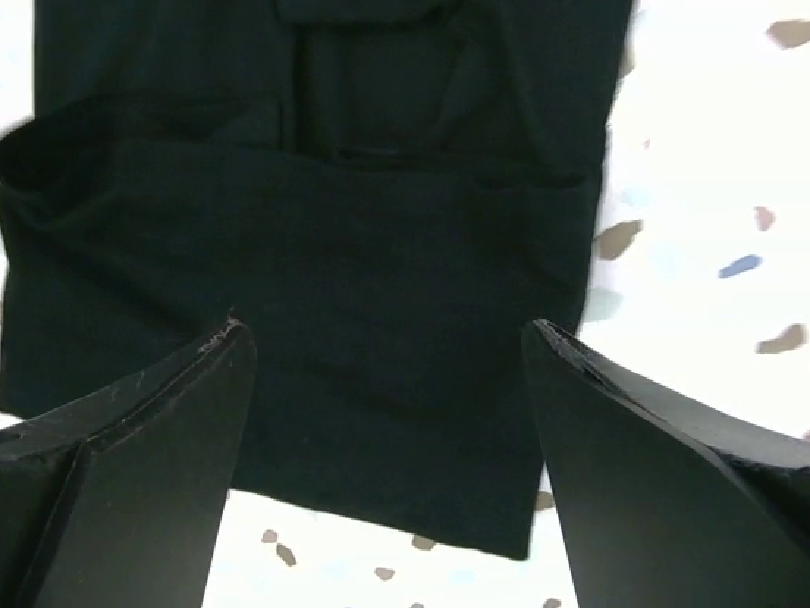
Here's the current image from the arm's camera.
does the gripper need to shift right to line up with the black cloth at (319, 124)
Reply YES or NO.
NO.
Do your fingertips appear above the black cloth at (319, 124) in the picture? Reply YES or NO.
NO.
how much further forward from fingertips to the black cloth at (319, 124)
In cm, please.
Around 11.3 cm to go.
